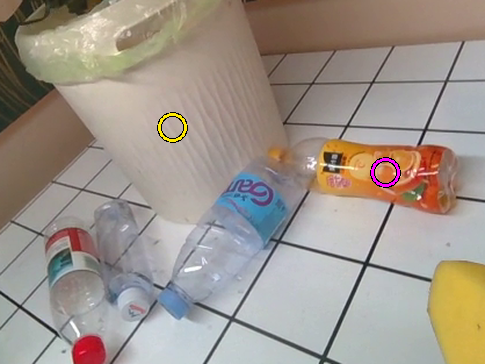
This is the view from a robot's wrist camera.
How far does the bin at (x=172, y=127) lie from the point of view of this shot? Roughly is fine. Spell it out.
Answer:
Twenty inches.
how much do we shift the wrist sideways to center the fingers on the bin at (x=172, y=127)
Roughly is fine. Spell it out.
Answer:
One inch left.
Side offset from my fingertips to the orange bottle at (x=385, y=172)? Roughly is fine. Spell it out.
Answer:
Seven inches right.
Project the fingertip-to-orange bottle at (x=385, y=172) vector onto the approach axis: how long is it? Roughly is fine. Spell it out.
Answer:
Twelve inches.
